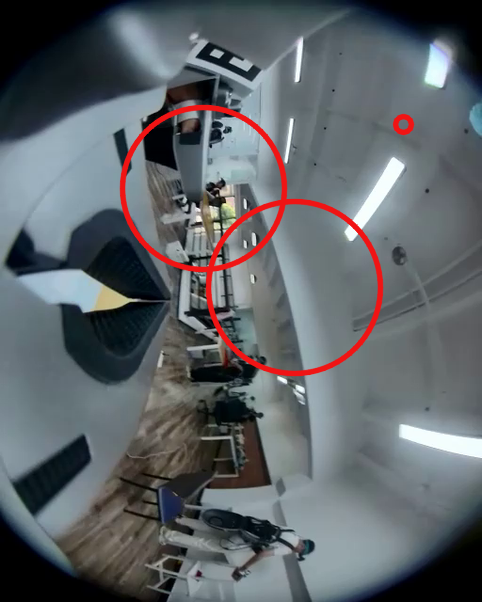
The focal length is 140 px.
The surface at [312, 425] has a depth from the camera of 1.86 m.
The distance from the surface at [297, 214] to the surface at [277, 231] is 1.13 m.
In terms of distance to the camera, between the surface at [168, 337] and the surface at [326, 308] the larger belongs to the surface at [326, 308].
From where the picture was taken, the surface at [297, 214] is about 3.68 m away.
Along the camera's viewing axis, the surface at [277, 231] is 3.41 m out.
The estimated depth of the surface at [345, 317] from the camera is 2.54 m.
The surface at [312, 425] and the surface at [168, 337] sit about 2.93 m from each other.
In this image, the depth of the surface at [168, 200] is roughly 2.48 m.
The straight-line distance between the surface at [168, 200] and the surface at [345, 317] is 4.50 m.
